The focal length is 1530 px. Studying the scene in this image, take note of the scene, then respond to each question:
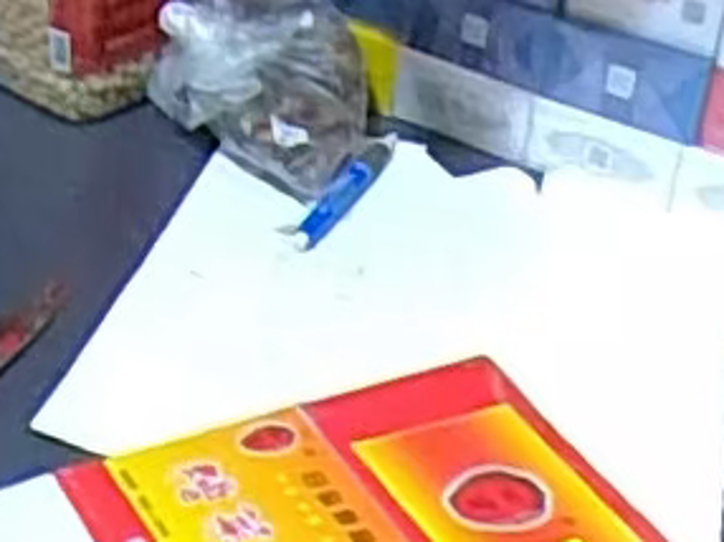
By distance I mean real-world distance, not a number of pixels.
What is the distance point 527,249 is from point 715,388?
13.5 centimetres

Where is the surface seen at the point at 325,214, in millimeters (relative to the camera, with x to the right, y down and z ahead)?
(-19, -30, 806)

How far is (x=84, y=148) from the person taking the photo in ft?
2.969

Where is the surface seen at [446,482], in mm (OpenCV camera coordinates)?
(36, 89, 646)

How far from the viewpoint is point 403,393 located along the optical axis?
68.9cm

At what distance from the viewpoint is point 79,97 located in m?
0.893

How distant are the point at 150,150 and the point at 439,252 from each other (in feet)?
0.590

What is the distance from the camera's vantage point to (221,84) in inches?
32.80

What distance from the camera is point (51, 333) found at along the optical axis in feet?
2.397

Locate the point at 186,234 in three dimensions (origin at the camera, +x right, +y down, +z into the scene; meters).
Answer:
(-0.106, -0.022, 0.923)

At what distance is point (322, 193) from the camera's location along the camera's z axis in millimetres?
841

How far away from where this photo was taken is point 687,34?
80.8cm

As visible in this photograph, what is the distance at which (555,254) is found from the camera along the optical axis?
0.894 meters

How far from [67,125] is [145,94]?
0.054 metres

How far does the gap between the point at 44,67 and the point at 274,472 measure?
357mm

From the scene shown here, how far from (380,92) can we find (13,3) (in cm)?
22.1

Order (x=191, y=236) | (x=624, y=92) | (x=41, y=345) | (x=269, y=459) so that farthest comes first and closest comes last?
(x=191, y=236), (x=624, y=92), (x=41, y=345), (x=269, y=459)

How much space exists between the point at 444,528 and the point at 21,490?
0.172m

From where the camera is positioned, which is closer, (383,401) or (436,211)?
(383,401)

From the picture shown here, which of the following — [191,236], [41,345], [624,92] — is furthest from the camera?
[191,236]

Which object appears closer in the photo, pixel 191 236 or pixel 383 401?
pixel 383 401

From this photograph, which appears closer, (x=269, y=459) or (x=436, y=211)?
(x=269, y=459)

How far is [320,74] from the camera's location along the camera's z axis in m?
0.854
